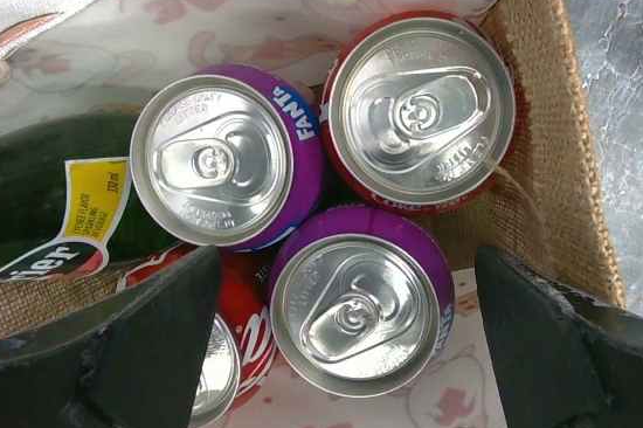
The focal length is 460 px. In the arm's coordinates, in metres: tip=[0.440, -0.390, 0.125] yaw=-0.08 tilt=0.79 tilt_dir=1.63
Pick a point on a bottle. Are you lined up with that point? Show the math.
Bottle: at (30, 185)
Spot straight below the gripper: (345, 248)
Error right in the picture: about -0.094 m
Error up in the picture: about 0.022 m
Picture right, in the arm's axes = (cos(yaw), sin(yaw)) = (cos(-0.08), sin(-0.08)) = (0.997, -0.080)
Picture up, in the arm's axes = (-sin(yaw), cos(yaw)) = (0.080, 0.997)
Move = error right * picture right + error up * picture up = -0.094 * (0.997, -0.080) + 0.022 * (0.080, 0.997) = (-0.092, 0.029) m
New position = tip + move = (0.440, -0.390) + (-0.092, 0.029) = (0.348, -0.361) m
Distance to move = sqrt((-0.092)^2 + 0.029^2) = 0.096 m
Lined up (within 0.02 m)? 0.096 >= 0.02, so no
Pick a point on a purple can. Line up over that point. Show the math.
Purple can: at (358, 313)
Spot straight below the gripper: (345, 248)
Error right in the picture: about 0.005 m
Error up in the picture: about -0.020 m
Picture right, in the arm's axes = (cos(yaw), sin(yaw)) = (cos(-0.08), sin(-0.08)) = (0.997, -0.080)
Picture up, in the arm's axes = (-sin(yaw), cos(yaw)) = (0.080, 0.997)
Move = error right * picture right + error up * picture up = 0.005 * (0.997, -0.080) + (-0.020) * (0.080, 0.997) = (0.003, -0.020) m
New position = tip + move = (0.440, -0.390) + (0.003, -0.020) = (0.443, -0.410) m
Distance to move = sqrt(0.003^2 + (-0.020)^2) = 0.02022 m
Lined up already (within 0.02 m)? 0.02022 >= 0.02, so no
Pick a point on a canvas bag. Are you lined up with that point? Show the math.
Canvas bag: at (557, 144)
Spot straight below the gripper: (345, 248)
Error right in the picture: about 0.056 m
Error up in the picture: about 0.033 m
Picture right, in the arm's axes = (cos(yaw), sin(yaw)) = (cos(-0.08), sin(-0.08)) = (0.997, -0.080)
Picture up, in the arm's axes = (-sin(yaw), cos(yaw)) = (0.080, 0.997)
Move = error right * picture right + error up * picture up = 0.056 * (0.997, -0.080) + 0.033 * (0.080, 0.997) = (0.058, 0.028) m
New position = tip + move = (0.440, -0.390) + (0.058, 0.028) = (0.498, -0.362) m
Distance to move = sqrt(0.058^2 + 0.028^2) = 0.064 m
Lined up (within 0.02 m)? 0.064 >= 0.02, so no
